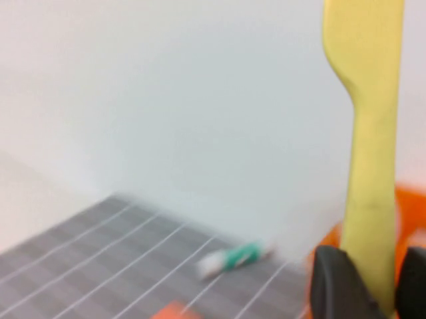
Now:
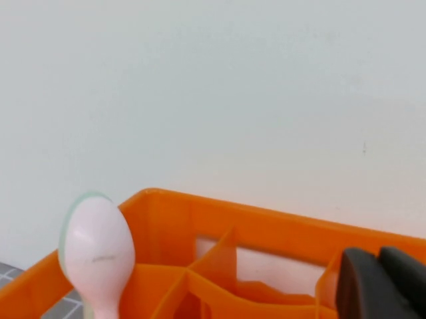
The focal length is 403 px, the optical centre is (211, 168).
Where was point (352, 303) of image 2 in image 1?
on the gripper
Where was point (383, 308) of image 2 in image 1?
on the gripper
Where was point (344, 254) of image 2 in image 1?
on the gripper
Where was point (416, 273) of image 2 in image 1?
on the gripper
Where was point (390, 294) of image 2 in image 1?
on the gripper
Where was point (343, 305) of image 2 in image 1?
on the gripper
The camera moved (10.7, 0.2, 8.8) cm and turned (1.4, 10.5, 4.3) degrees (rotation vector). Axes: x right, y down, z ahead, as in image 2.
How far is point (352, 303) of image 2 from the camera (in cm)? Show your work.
Same point in image 1: it moves with the camera, so can't triangulate
Depth by eye ≈ 10.0 cm
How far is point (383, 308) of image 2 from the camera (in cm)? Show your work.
Same point in image 1: it moves with the camera, so can't triangulate
Depth by eye ≈ 8.2 cm
